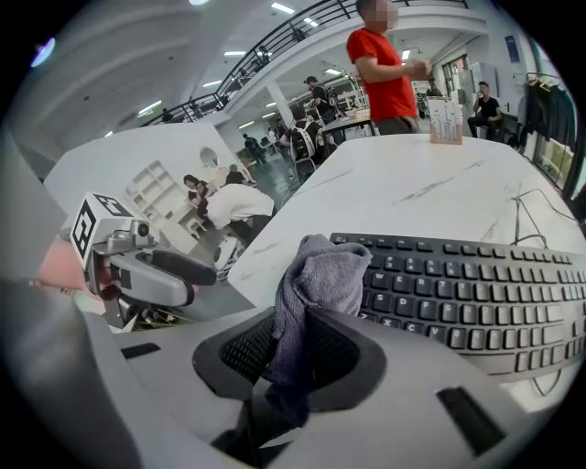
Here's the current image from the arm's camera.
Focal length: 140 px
**Checking: how far is the point at <196, 299> from the point at <346, 264> (cm)? Round it. Leave out the unit.**
197

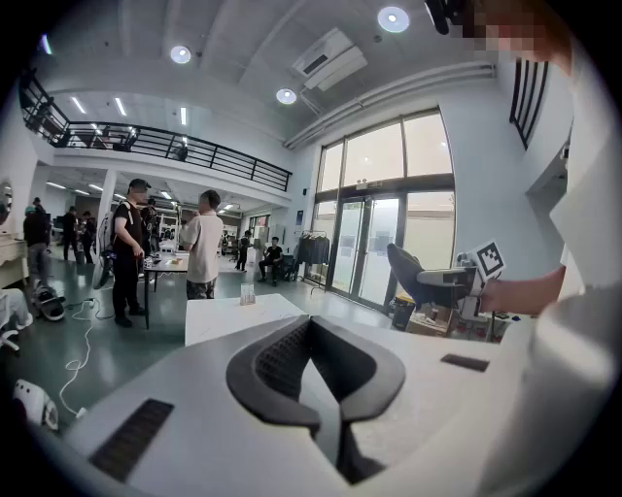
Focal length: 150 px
**Checking: how far is the point at <385, 156> from the point at <317, 120> (cm)? Round it. Leave out the unit.**
225

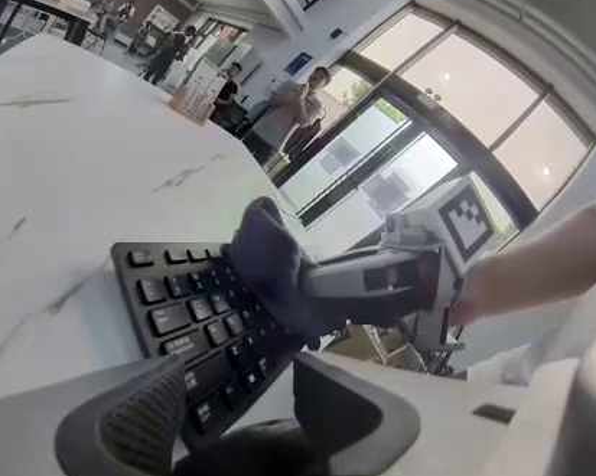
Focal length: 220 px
**Checking: how far is the point at <299, 214> from the point at <57, 247> (cm)? Round it. Leave out the unit.**
316

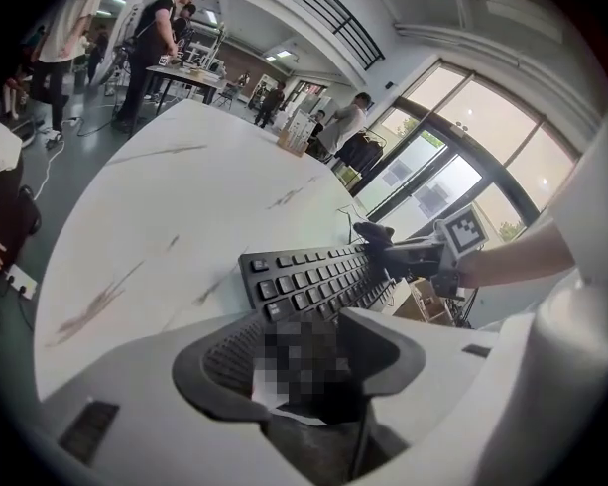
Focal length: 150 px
**Checking: how far is the point at <350, 156> from the point at <203, 194> (cm)? Round it. Leave out the unit.**
319

